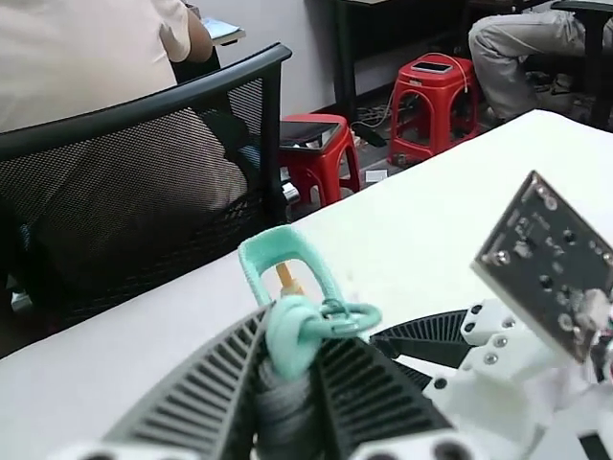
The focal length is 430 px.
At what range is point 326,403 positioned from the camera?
0.10 meters

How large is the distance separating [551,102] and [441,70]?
42.6 centimetres

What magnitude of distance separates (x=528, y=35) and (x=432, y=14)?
70.1cm

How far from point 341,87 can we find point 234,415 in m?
2.23

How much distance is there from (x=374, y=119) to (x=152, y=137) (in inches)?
69.61

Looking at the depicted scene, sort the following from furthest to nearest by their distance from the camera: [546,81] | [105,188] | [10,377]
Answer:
[546,81], [105,188], [10,377]

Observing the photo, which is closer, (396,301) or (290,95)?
(396,301)

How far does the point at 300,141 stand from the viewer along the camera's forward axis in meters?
1.30

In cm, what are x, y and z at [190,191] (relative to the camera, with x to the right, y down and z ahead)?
(-17.5, -5.8, 64.2)

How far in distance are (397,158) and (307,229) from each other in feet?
4.81

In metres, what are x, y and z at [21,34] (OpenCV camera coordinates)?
(-0.340, -0.232, 0.512)

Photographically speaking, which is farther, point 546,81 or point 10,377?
point 546,81

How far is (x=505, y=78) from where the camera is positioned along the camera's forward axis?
5.275ft

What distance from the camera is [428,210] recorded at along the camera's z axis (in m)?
0.53

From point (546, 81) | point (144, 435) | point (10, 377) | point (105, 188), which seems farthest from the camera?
point (546, 81)

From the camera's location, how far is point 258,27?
1.96 meters

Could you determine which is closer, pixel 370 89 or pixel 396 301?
pixel 396 301

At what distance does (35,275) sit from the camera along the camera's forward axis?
603mm

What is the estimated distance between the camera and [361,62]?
2122mm

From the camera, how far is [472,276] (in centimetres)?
44.0

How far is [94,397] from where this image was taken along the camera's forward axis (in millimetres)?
391

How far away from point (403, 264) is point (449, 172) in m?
0.20

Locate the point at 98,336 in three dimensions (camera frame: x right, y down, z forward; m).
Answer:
(-0.216, 0.109, 0.447)
